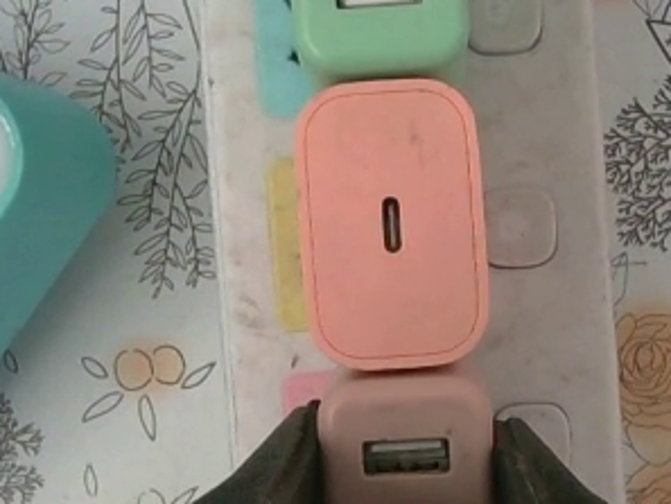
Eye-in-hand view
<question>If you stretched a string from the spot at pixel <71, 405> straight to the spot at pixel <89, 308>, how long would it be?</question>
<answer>approx 0.023m</answer>
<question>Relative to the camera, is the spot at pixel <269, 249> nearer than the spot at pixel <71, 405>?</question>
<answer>yes</answer>
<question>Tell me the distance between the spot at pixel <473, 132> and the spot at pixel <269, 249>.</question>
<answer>Best guess: 0.058m.</answer>
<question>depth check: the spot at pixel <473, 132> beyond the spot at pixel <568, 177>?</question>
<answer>no</answer>
